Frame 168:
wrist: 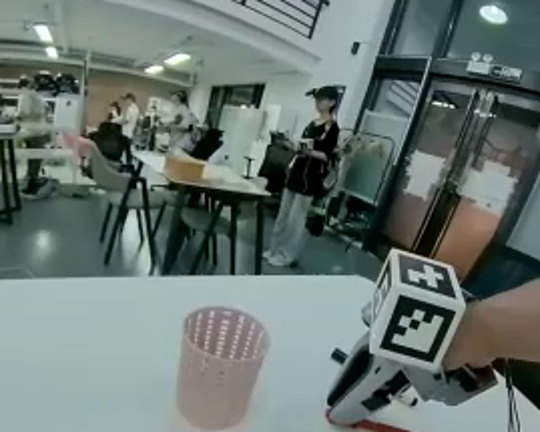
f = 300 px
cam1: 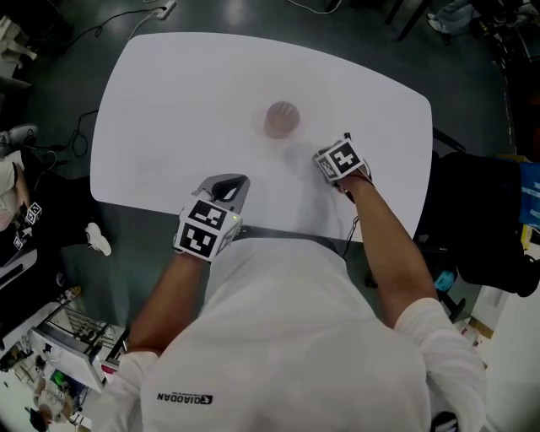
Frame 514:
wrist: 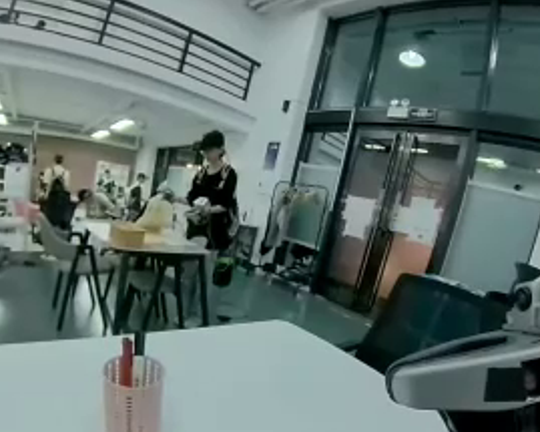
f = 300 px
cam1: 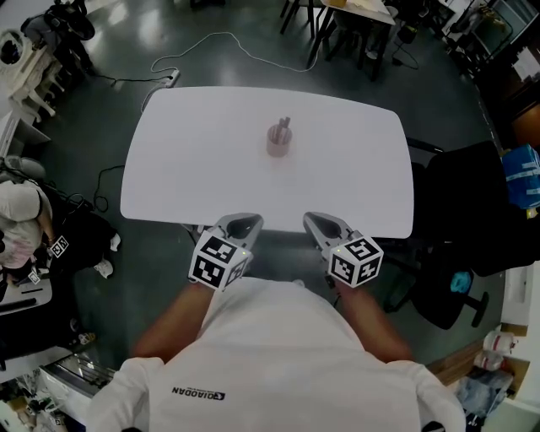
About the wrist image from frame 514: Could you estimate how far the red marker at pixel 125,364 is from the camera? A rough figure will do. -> 0.4 metres
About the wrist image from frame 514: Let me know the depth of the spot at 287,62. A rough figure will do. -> 5.2 metres
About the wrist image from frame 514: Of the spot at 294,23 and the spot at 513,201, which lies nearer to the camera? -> The spot at 513,201
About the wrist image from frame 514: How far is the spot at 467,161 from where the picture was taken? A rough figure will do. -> 3.2 metres
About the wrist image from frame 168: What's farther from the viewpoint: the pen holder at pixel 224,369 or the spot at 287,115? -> The spot at 287,115
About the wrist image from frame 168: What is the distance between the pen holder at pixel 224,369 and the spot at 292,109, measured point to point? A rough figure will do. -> 5.6 metres
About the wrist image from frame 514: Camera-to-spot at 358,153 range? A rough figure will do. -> 4.3 metres
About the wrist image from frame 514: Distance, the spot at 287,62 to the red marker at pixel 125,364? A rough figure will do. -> 5.6 metres
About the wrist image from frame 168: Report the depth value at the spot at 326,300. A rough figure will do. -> 0.6 metres
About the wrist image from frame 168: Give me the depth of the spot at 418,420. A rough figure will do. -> 0.3 metres
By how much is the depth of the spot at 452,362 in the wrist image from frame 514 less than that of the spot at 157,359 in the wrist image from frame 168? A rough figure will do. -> 0.2 metres
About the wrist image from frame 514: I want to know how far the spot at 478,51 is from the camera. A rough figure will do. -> 3.4 metres
